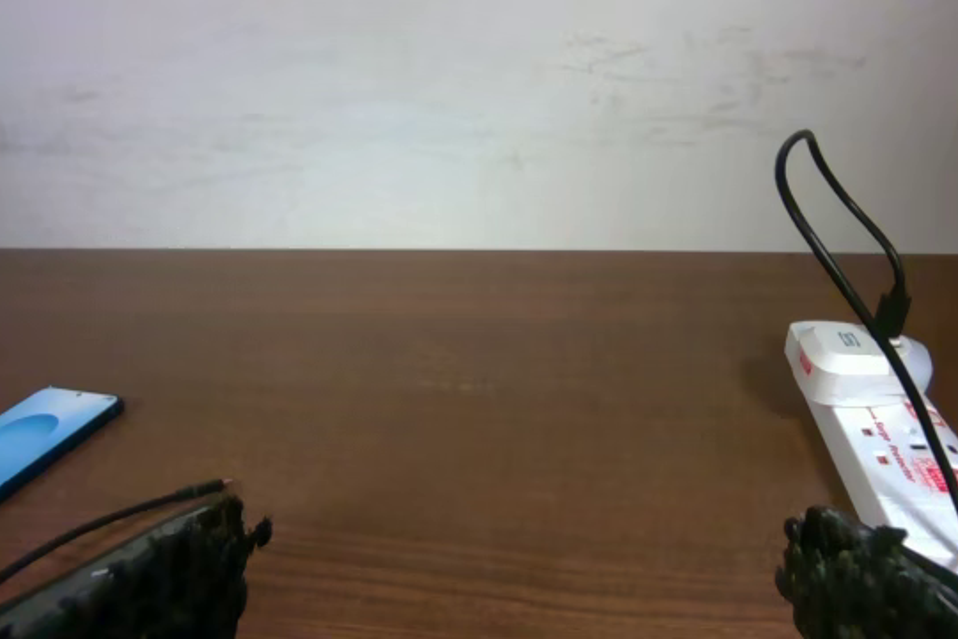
**Find the left/right offset of the phone seen at (11, 449) relative to the tips of the gripper. Use inches. Roughly is fine. Number only. Positive means left.**
13

**If we only count the gripper's forward direction, how far is the phone seen at (11, 449) from the fingertips (inches)? Roughly is fine. Number only.**
9

